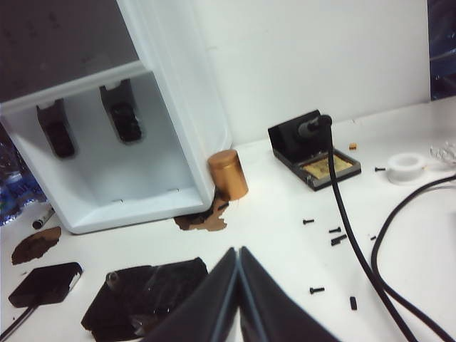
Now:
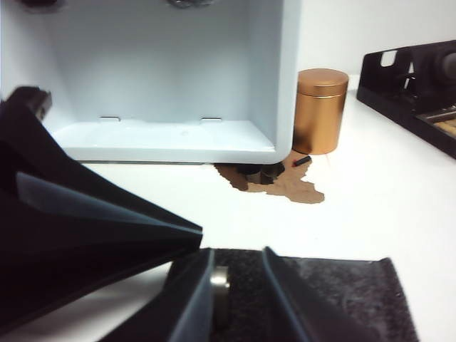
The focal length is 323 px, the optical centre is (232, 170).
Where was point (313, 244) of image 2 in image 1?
[211, 252]
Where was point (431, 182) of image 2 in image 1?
[289, 206]
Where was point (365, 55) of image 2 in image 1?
[267, 130]
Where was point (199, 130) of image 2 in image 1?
[165, 198]
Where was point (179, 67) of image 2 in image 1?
[146, 166]
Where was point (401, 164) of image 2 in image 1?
[278, 198]
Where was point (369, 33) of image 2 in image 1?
[282, 108]
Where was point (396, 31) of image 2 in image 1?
[300, 103]
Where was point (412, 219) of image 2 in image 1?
[267, 229]
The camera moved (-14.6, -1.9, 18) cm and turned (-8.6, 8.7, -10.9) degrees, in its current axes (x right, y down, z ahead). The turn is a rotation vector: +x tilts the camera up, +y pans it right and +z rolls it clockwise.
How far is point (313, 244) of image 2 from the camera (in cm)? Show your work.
Match in image 1: (211, 252)
Lens distortion: small
With the camera's turn undone = (211, 252) rotated by (8.6, -8.7, 10.9) degrees = (152, 193)
Disparity in x = 152 − 313 = -161 px
Pixels from centre = 152 − 232 = -80 px
Depth = (focal length × move right − pixels from centre × move ahead) / disparity = (323 × (-14.6) − (-80) × 18) / (-161) = (-4715.8 − (-1440)) / (-161) = -3275.8 / (-161) = 20.3 cm
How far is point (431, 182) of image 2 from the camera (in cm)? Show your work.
Match in image 1: (289, 206)
Lens distortion: small
With the camera's turn undone = (289, 206) rotated by (8.6, -8.7, 10.9) degrees = (236, 163)
Disparity in x = 236 − 431 = -195 px
Pixels from centre = 236 − 232 = 4 px
Depth = (focal length × move right − pixels from centre × move ahead) / disparity = (323 × (-14.6) − 4 × 18) / (-195) = (-4715.8 − 72) / (-195) = -4787.8 / (-195) = 24.6 cm
